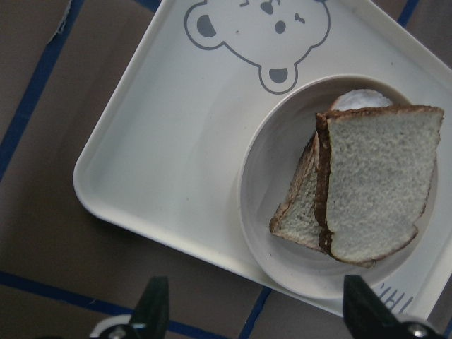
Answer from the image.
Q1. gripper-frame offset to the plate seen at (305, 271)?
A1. 6.2 cm right, 5.6 cm down, 14.9 cm forward

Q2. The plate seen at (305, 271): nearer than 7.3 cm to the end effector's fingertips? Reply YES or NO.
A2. NO

